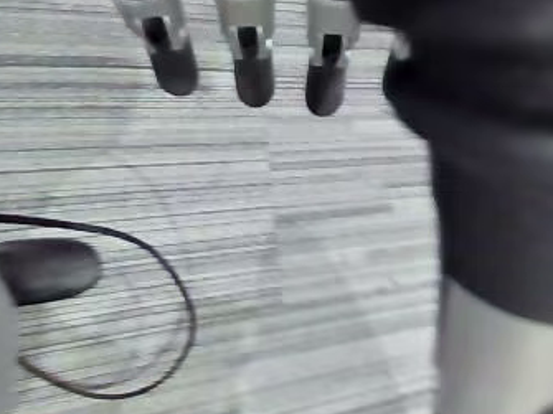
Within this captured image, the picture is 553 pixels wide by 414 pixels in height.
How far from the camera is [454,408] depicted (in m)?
0.062

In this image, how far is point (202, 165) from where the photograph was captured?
1.929ft

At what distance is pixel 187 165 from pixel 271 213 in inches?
4.66

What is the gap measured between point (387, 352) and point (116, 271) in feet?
1.201

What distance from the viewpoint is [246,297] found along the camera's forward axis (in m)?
0.602

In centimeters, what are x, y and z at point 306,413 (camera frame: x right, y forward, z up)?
(3.7, 62.4, -25.4)

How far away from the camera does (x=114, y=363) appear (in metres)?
0.547

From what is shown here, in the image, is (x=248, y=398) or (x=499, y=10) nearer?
(x=499, y=10)

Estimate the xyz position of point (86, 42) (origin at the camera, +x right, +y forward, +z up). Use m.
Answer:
(-0.209, 0.547, 0.182)

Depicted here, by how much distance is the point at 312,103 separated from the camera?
18.8 centimetres

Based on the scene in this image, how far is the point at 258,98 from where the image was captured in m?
0.199

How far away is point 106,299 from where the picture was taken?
547 mm

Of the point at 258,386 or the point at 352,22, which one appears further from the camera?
the point at 258,386

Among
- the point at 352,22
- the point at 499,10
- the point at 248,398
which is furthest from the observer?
the point at 248,398

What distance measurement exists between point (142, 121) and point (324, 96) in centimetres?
42.4

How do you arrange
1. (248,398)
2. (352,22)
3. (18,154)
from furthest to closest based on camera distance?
(248,398) > (18,154) > (352,22)

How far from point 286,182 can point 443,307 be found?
55.4 centimetres

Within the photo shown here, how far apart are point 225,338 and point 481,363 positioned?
553 millimetres

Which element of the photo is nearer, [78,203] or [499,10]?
[499,10]

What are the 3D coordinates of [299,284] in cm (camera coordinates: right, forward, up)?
(2.9, 62.7, -9.7)

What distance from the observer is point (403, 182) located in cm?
69.1

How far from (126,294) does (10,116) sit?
0.726ft

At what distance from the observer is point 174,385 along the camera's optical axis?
56.8cm
